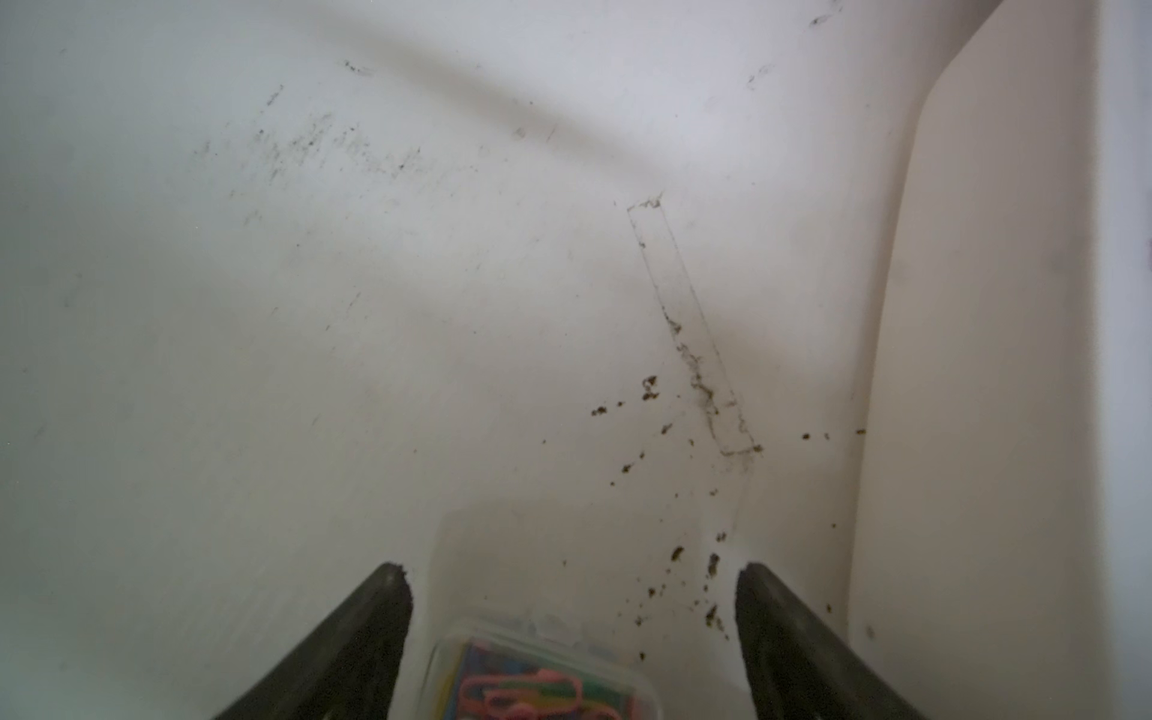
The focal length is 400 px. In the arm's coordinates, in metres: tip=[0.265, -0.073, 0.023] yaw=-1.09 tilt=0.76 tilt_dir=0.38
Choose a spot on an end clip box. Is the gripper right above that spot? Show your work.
End clip box: at (543, 678)
Where the gripper would land: (569, 571)
Offset right in the picture: about -0.007 m
Offset up in the picture: about -0.024 m
Picture right, in the arm's axes = (cos(yaw), sin(yaw)) = (cos(-1.09), sin(-1.09)) = (0.462, -0.887)
Picture up, in the arm's axes = (-sin(yaw), cos(yaw)) = (0.887, 0.462)
Move = offset right * picture right + offset up * picture up = -0.007 * (0.462, -0.887) + (-0.024) * (0.887, 0.462) = (-0.025, -0.005) m
Target = tip + move = (0.265, -0.073) + (-0.025, -0.005) = (0.240, -0.078) m
Length of the move = sqrt((-0.025)^2 + (-0.005)^2) = 0.025 m
Lined up (within 0.02 m)? 0.025 >= 0.02, so no
